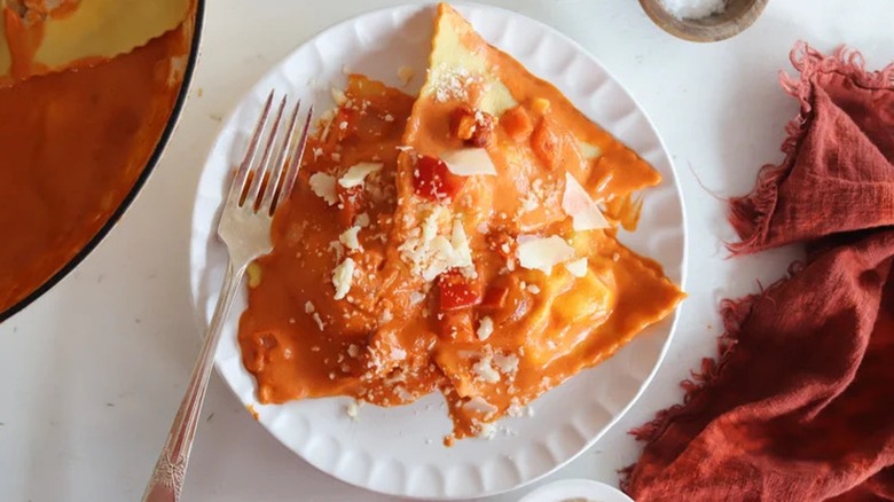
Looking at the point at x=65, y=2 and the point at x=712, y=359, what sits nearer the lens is the point at x=65, y=2.
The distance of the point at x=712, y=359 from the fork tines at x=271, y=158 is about 227 millimeters.
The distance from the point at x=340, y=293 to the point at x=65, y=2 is 166 millimeters.
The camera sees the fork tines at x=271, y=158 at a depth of 623 millimeters.
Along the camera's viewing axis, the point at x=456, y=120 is 610 millimeters out.
